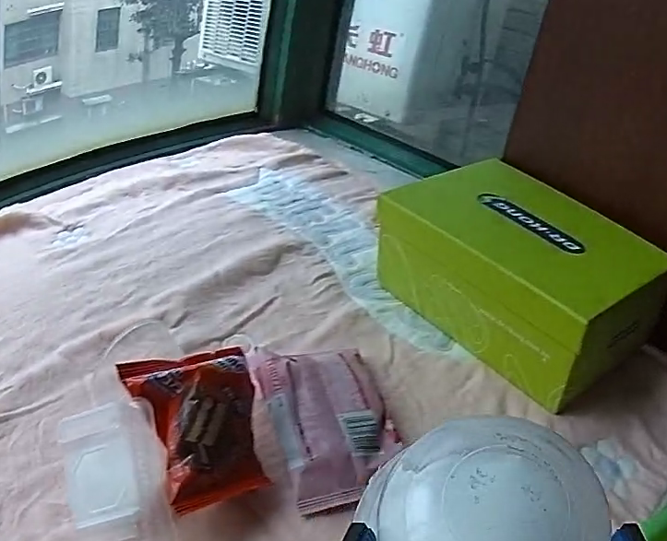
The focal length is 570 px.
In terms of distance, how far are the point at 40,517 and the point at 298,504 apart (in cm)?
16.0

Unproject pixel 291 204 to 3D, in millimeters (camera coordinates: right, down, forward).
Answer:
(-49, -75, 643)

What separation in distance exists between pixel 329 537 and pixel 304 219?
0.385 metres

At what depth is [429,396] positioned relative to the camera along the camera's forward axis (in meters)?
0.379

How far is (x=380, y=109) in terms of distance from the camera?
1102 millimetres

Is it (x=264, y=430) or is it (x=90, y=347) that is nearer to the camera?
(x=264, y=430)

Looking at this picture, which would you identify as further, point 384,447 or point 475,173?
point 475,173

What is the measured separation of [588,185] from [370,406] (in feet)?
0.921

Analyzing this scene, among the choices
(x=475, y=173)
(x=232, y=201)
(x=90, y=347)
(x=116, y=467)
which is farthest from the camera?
(x=232, y=201)

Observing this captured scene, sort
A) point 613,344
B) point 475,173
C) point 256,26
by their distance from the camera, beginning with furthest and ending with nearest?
point 256,26, point 475,173, point 613,344

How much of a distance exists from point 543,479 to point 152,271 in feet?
1.462

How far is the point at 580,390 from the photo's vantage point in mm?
373

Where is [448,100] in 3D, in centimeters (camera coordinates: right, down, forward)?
(21.2, -34.7, 109.8)

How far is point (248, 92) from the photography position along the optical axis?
0.879 m

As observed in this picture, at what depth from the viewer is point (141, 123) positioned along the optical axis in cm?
77.9

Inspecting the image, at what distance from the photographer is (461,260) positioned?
1.311ft

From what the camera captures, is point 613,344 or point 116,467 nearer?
point 116,467

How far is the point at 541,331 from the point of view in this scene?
35.4 centimetres

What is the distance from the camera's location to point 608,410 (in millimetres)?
370

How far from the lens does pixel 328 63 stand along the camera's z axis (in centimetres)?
87.8

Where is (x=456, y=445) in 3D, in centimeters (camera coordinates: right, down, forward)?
(2.9, 4.2, 12.8)

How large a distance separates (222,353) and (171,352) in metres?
0.077

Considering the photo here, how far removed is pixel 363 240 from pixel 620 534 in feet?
1.596
